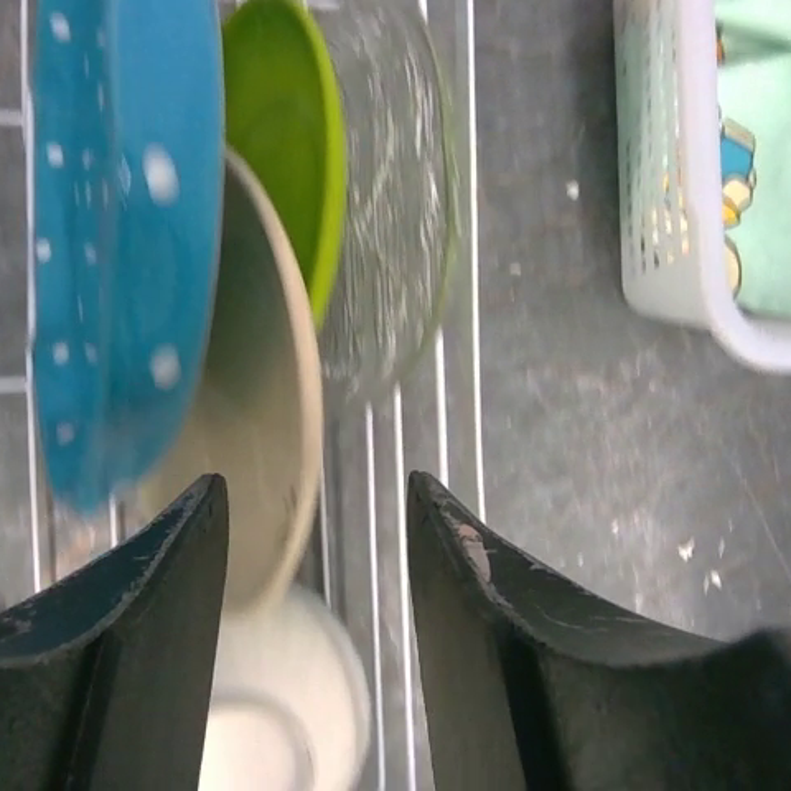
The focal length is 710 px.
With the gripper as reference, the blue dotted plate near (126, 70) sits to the left.
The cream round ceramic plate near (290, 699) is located 0.131 metres from the end effector's fingertips.
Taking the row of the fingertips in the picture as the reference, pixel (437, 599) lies below it.
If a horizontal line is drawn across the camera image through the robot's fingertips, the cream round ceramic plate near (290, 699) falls below it.
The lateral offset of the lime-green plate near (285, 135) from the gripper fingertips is 0.009 metres left.
